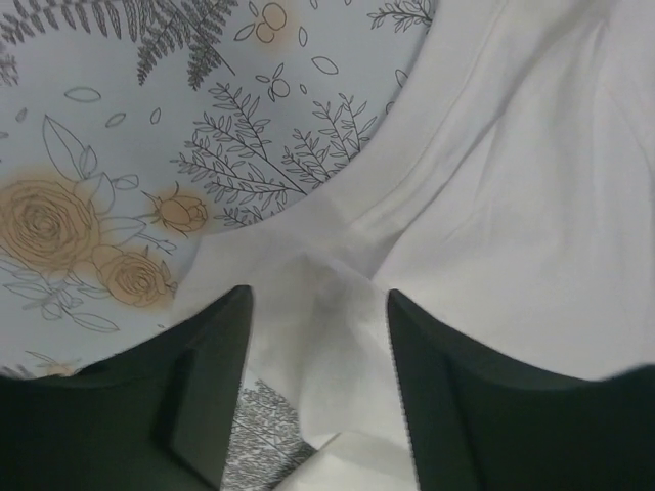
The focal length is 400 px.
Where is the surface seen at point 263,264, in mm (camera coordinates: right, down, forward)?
(-25, 7, 177)

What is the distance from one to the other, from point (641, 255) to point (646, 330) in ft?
0.17

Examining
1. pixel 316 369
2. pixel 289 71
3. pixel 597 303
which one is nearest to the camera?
pixel 289 71

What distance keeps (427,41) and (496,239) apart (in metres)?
0.09

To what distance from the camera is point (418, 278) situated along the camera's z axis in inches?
7.55

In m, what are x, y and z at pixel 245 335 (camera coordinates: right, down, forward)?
(-0.029, 0.033, 0.156)

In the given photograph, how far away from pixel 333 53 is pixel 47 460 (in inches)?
5.79

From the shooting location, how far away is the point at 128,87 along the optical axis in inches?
5.81

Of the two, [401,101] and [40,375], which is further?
[40,375]

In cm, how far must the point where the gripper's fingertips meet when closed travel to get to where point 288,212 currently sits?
4.2

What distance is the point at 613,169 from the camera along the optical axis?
0.18 m

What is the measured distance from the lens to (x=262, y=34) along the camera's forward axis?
145 mm

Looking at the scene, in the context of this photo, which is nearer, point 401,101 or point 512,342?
point 401,101

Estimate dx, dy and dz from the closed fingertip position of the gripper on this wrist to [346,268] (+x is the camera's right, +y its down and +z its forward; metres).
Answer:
(0.013, -0.010, 0.023)

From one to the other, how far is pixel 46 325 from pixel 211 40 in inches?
5.74

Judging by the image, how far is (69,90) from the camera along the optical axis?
146mm

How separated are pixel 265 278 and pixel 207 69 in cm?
8.6

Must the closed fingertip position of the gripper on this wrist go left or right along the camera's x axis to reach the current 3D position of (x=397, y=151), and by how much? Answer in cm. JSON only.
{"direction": "right", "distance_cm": 3.4}

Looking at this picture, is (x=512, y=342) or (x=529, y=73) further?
(x=512, y=342)

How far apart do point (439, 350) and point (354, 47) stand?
0.383ft

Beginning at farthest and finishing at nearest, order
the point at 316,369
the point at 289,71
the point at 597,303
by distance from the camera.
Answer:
the point at 597,303 → the point at 316,369 → the point at 289,71

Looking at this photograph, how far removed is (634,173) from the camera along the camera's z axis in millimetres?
181

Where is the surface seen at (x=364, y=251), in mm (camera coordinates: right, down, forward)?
(21, 1, 183)

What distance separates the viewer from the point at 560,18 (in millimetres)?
152

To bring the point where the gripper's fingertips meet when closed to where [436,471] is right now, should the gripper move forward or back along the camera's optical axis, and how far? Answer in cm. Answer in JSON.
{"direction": "back", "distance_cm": 6.1}

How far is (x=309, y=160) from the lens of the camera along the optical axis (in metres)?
0.17

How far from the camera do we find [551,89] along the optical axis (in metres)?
0.16
